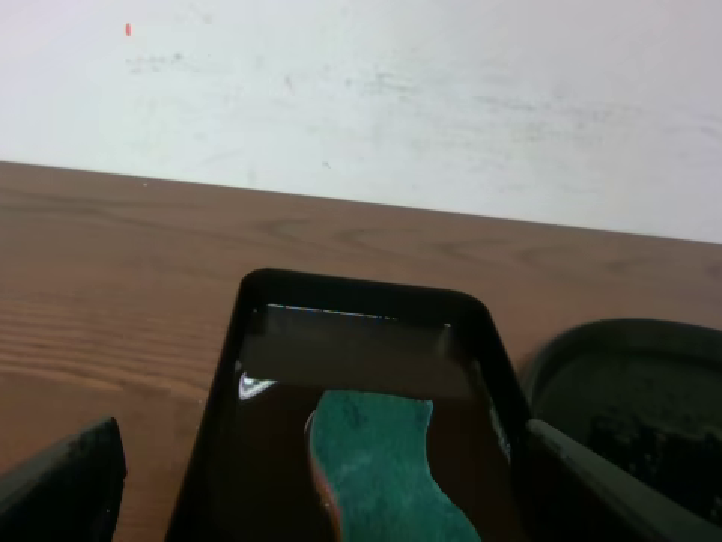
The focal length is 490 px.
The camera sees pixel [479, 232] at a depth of 23.4 in.
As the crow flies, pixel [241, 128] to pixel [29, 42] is 9.3 in.
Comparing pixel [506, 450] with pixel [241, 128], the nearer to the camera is pixel [506, 450].
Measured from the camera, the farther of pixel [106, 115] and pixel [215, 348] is pixel [106, 115].
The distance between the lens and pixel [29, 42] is 19.1 in.
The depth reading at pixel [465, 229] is 23.5 in.
